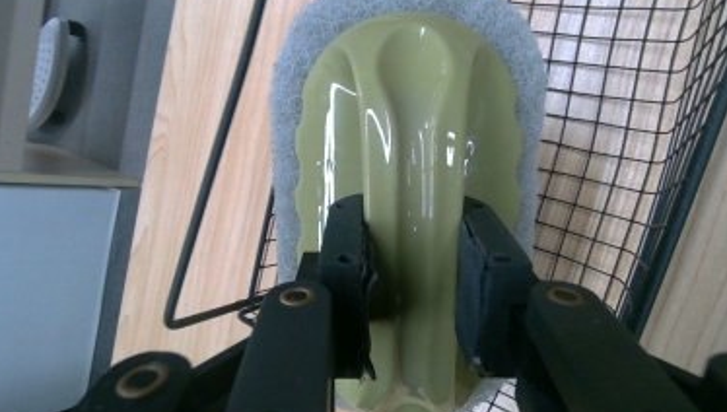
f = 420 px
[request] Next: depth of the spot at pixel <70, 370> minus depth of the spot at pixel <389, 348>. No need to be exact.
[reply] Approx. 1211 mm
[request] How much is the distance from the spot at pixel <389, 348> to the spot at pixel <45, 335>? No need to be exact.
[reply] Approx. 1498 mm
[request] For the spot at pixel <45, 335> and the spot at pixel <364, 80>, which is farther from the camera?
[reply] The spot at pixel <45, 335>
